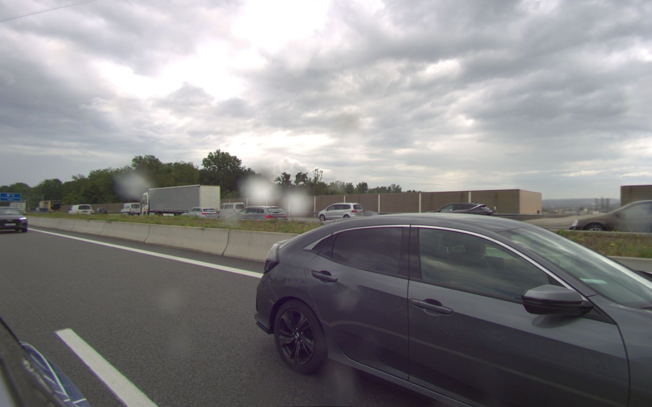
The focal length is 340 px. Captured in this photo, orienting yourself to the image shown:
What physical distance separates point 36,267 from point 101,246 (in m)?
5.56

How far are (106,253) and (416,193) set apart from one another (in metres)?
29.9

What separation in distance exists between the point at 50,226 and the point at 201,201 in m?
13.6

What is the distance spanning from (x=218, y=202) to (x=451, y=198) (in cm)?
2495

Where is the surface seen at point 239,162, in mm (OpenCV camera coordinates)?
(-17894, -8598, 74864)

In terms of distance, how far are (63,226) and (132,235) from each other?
12.9m

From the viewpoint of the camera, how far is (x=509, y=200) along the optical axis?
29851mm

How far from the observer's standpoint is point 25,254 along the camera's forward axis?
36.9ft

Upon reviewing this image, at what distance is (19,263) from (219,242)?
17.7 feet

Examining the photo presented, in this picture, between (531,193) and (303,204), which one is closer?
(531,193)

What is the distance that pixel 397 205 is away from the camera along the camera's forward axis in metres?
37.0

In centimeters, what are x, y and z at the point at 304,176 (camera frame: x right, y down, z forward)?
(-271, -408, 5474)

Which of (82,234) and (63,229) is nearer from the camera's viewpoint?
(82,234)

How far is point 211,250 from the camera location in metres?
10.9

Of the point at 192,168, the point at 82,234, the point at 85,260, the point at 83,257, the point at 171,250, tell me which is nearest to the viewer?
the point at 85,260

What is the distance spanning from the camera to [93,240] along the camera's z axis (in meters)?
16.2

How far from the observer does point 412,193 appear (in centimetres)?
3595

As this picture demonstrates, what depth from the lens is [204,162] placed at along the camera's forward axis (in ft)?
231

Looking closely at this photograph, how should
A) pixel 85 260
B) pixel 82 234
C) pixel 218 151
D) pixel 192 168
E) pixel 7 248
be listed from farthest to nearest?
pixel 192 168 > pixel 218 151 > pixel 82 234 > pixel 7 248 > pixel 85 260

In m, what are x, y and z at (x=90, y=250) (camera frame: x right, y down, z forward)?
(-8.51, 1.72, 12.49)

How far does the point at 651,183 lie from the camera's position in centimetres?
2383

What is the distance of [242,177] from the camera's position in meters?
74.1

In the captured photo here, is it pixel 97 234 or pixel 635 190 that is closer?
pixel 97 234
